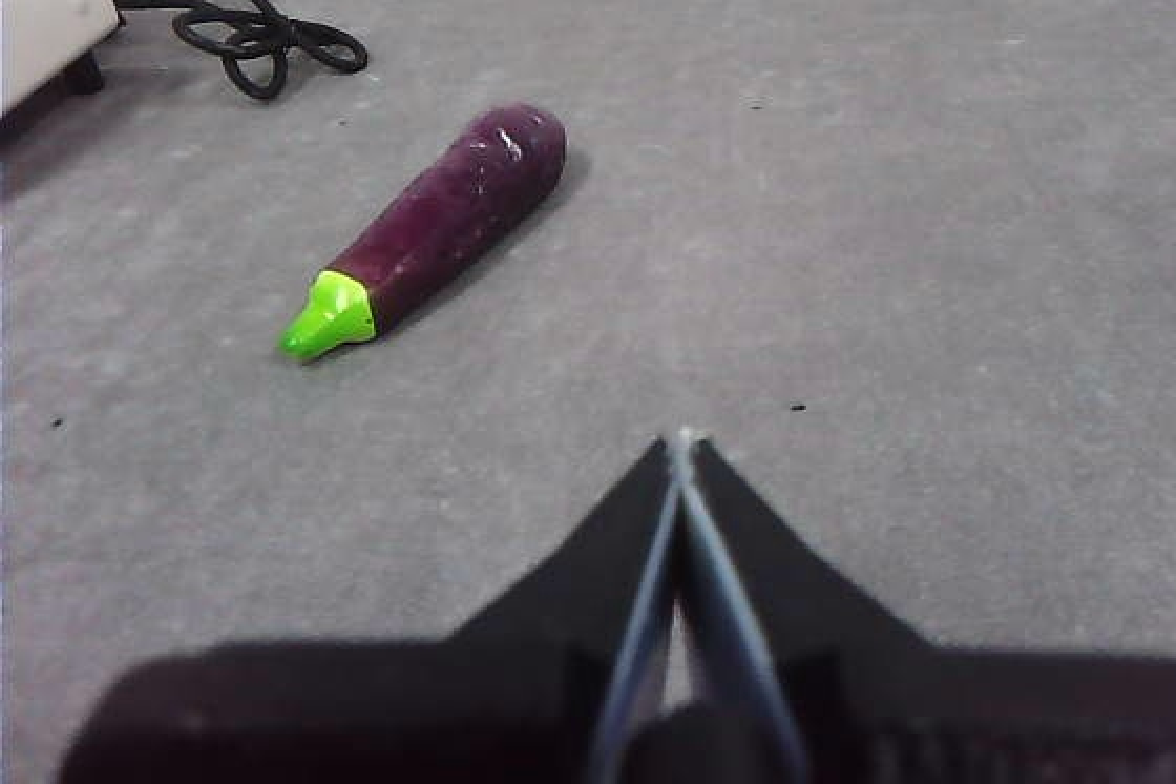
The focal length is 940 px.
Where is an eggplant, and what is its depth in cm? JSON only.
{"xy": [496, 173], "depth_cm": 38.7}
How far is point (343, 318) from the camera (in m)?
0.333
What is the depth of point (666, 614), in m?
0.110
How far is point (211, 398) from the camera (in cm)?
32.4
